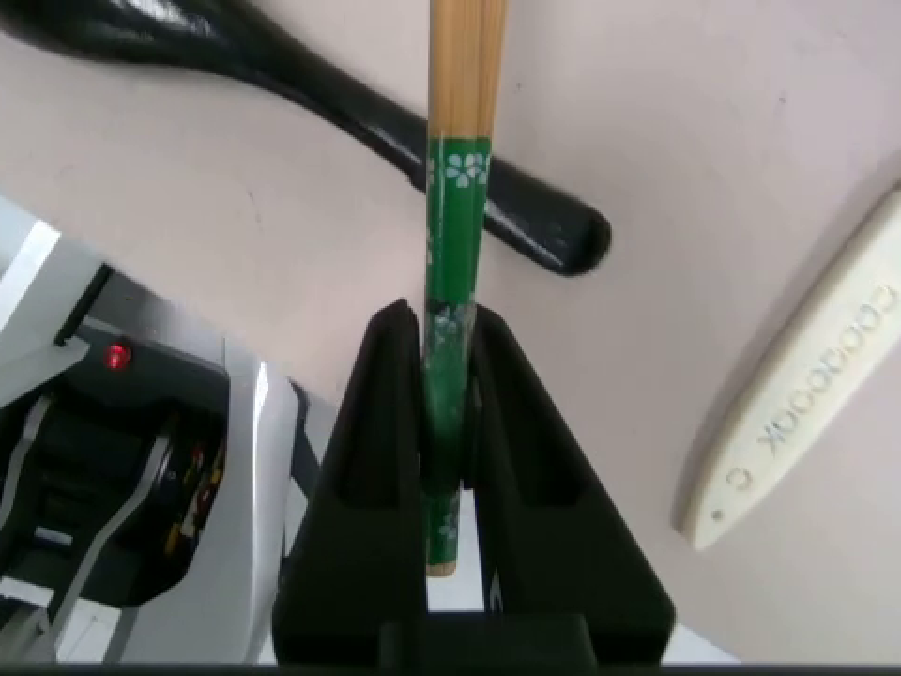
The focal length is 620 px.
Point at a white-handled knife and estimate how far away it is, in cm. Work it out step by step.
Location: (847, 357)
Endpoints: (812, 289), (891, 350)
Size in the image = √((891 − 812)² + (350 − 289)²) = 100 px
Real size ≈ 2.4 cm
Distance = focal length × real size ÷ size in the image = 620 × 2.4 ÷ 100 = 14.9 cm
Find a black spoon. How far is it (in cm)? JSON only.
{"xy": [303, 85], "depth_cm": 13.1}
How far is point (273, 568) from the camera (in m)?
0.773
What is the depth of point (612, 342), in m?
0.152
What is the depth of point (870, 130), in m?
0.147
